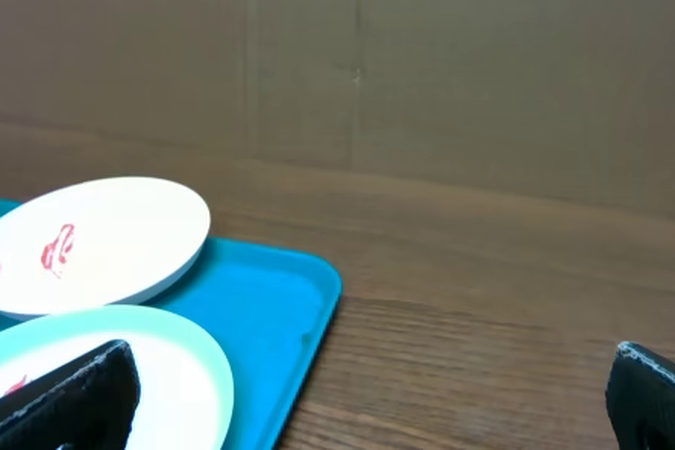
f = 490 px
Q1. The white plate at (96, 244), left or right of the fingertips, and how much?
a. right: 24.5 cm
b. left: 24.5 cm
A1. b

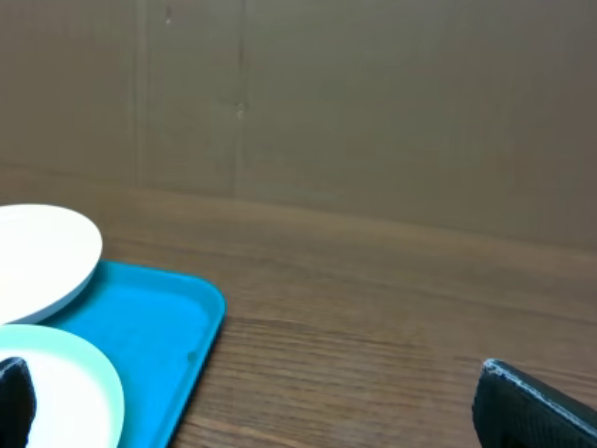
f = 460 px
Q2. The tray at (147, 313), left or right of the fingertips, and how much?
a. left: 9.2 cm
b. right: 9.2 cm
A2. a

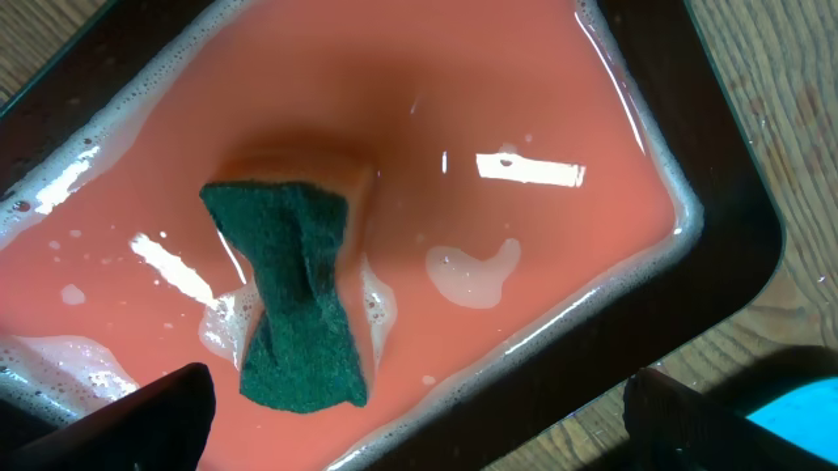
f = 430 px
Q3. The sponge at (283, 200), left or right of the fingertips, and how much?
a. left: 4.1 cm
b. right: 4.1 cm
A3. a

